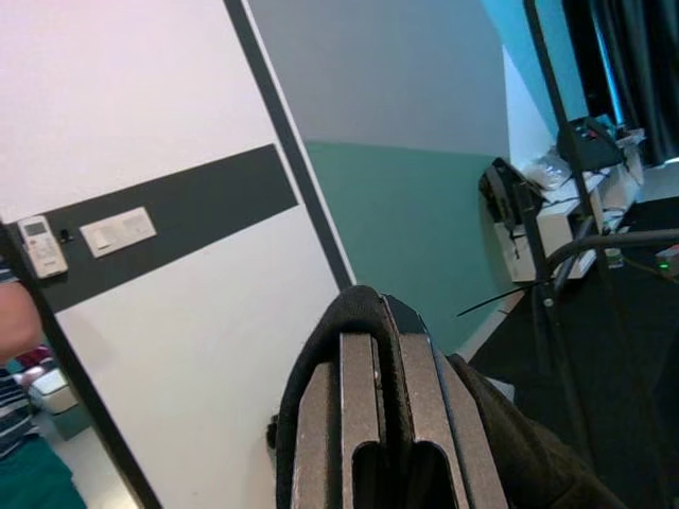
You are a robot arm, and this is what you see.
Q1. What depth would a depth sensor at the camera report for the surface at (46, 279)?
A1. 953 millimeters

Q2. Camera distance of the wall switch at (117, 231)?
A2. 1050 millimeters

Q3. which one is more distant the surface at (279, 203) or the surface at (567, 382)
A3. the surface at (279, 203)

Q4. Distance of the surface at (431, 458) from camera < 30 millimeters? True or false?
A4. false

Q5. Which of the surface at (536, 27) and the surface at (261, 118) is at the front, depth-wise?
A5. the surface at (536, 27)

